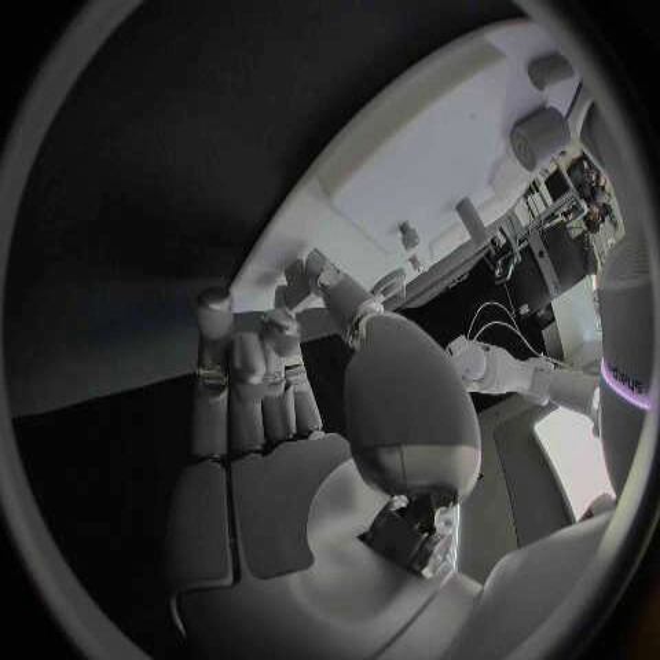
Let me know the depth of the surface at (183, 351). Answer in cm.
16.5 centimetres from the camera.

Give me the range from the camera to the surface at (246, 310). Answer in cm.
Somewhere near 15.6 centimetres.

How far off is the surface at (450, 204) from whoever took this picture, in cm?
The camera is 12.1 centimetres from the surface at (450, 204).

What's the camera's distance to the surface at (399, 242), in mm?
That's 148 millimetres.

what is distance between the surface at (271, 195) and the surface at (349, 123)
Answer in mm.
Best guess: 46 millimetres.

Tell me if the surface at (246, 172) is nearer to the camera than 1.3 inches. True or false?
False.

